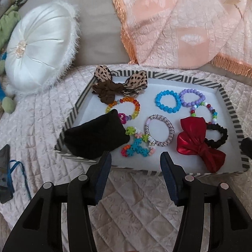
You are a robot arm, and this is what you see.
<question>Can you measure pixel x=153, y=202 to the leopard bow at pixel x=120, y=85?
A) 14 in B) 9 in</question>
<answer>B</answer>
<question>How far from the camera would you say the striped tray at pixel x=235, y=118 is?
A) 7 in B) 5 in</question>
<answer>A</answer>
<question>depth from camera for the white round cushion at pixel x=40, y=56
A) 20 in B) 11 in C) 6 in D) 39 in</question>
<answer>B</answer>
